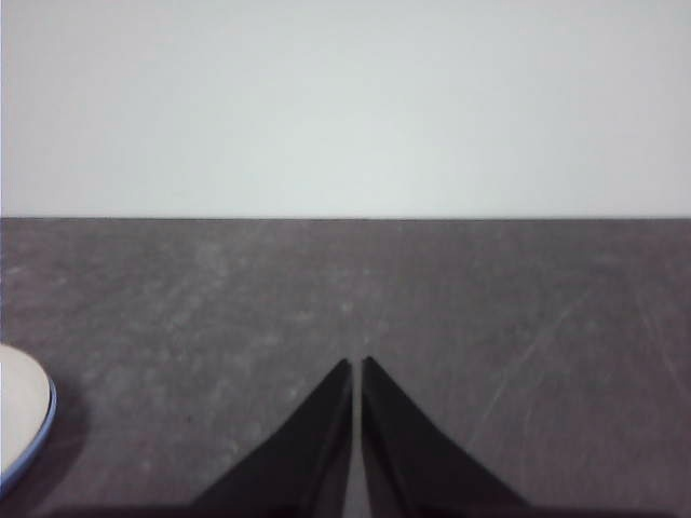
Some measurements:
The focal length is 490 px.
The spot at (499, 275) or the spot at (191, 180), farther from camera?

the spot at (191, 180)

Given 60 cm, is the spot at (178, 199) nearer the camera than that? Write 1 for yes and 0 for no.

0

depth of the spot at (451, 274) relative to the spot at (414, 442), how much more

47.5 cm

